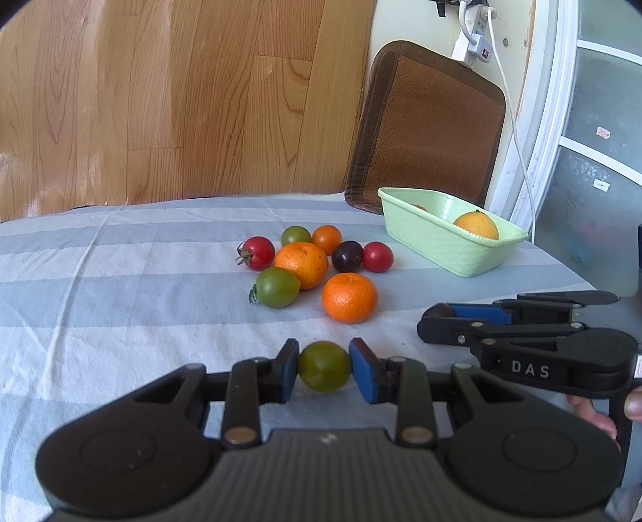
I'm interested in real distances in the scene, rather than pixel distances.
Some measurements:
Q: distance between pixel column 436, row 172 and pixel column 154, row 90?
Approx. 52.3 centimeters.
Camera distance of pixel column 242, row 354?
Approx. 16.7 centimeters.
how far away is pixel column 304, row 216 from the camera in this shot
Approx. 39.2 centimeters.
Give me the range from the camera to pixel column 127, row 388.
Approx. 12.5 centimeters.
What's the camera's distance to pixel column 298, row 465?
Approx. 4.9 centimeters.
